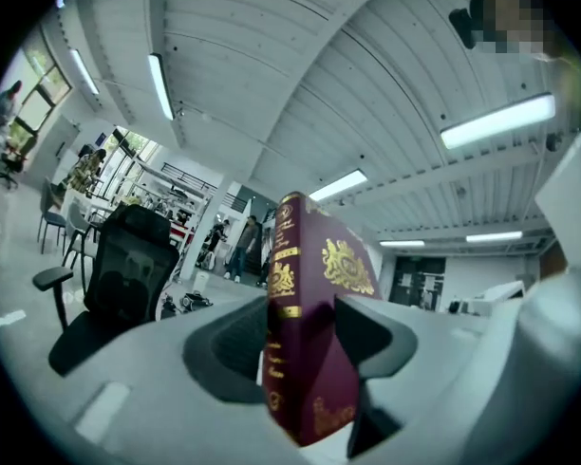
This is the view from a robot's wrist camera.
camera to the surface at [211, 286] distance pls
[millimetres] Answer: Looks like 3083 mm.
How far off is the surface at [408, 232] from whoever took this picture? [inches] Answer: 125.9 in from the camera.
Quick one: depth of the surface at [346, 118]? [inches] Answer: It's roughly 53.0 in from the lens.
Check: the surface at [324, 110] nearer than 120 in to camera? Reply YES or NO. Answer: YES.
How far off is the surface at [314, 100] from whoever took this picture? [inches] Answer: I'd estimate 49.5 in.
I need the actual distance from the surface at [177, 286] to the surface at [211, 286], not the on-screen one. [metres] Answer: I get 0.866 m.
